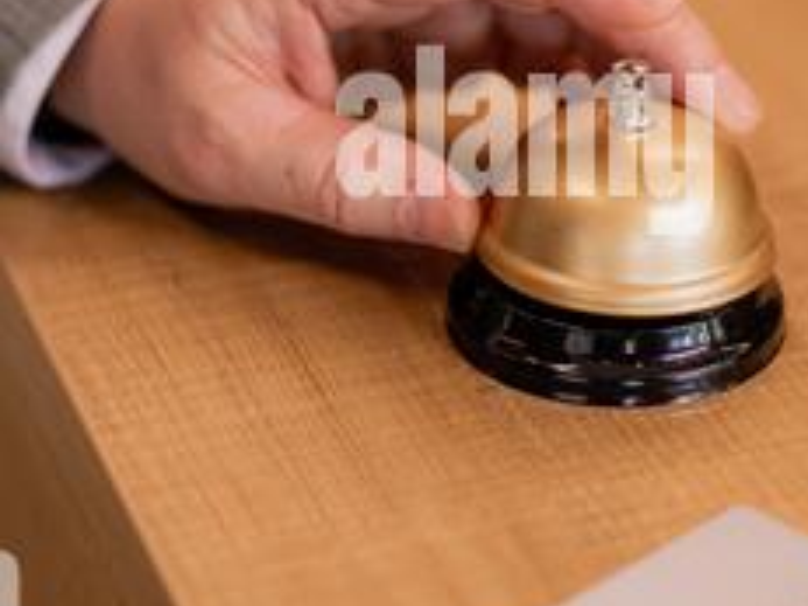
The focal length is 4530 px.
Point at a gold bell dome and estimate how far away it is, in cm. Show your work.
Pixel: (638, 218)
Endpoints: (487, 211), (760, 211)
Size in pixels = 760 - 487 = 273 px
Real size ~ 6.0 cm
Distance = focal length * real size / size in pixels = 4530 * 6.0 / 273 = 99.6 cm
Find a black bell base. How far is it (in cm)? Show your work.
Pixel: (610, 345)
Endpoints: (449, 331), (771, 355)
Size in pixels = sqrt((771 - 449)**2 + (355 - 331)**2) = 323 px
Real size ~ 7.1 cm
Distance = focal length * real size / size in pixels = 4530 * 7.1 / 323 = 99.6 cm
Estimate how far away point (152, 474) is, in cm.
97.6
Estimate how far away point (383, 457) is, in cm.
98.3
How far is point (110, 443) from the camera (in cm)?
98.8
